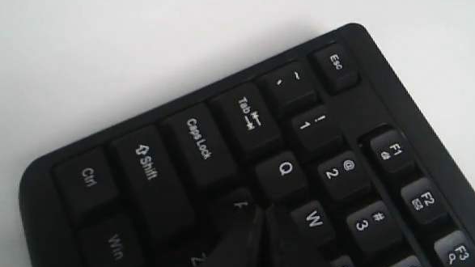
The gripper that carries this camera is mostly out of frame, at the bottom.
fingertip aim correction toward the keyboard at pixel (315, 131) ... right by 0.7 inches, then up by 1.2 inches
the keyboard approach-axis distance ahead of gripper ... 1.1 inches
